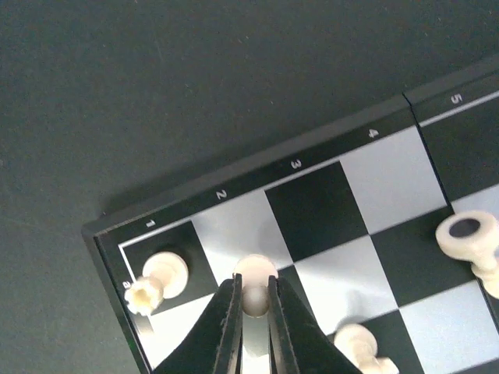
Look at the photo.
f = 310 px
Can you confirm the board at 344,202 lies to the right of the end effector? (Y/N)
Y.
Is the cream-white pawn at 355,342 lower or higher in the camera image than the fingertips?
In the camera image, the cream-white pawn at 355,342 appears lower than the fingertips.
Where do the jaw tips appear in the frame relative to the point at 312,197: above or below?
In the frame, the jaw tips are below the point at 312,197.
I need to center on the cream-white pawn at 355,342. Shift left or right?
That's right.
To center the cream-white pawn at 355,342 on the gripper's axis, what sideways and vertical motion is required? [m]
Move the gripper 0.038 m right and 0.029 m down.
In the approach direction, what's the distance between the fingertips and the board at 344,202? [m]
0.033 m in the pointing direction.
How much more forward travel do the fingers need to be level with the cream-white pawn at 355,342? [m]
The cream-white pawn at 355,342 is 0.005 m ahead.
